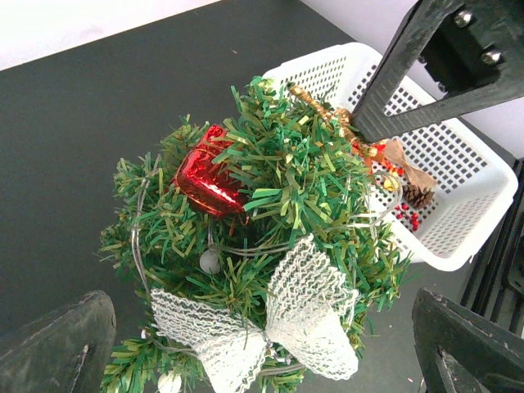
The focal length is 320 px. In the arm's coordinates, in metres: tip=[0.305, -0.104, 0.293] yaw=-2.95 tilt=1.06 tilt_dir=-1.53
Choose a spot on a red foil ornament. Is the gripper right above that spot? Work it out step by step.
Red foil ornament: at (205, 180)
Where the gripper would land: (228, 347)
Error right in the image ≈ -0.022 m
Error up in the image ≈ 0.064 m
Image right, in the arm's axes = (cos(yaw), sin(yaw)) = (cos(-2.95), sin(-2.95)) = (-0.982, -0.190)
Image up, in the arm's axes = (-sin(yaw), cos(yaw)) = (0.190, -0.982)
Move = error right × image right + error up × image up = -0.022 × (-0.982, -0.190) + 0.064 × (0.190, -0.982) = (0.034, -0.059) m
Target = tip + move = (0.305, -0.104) + (0.034, -0.059) = (0.339, -0.163) m
Length of the move = √(0.034² + (-0.059)²) = 0.068 m
Lined up (within 0.02 m)? 0.068 ≥ 0.02, so no
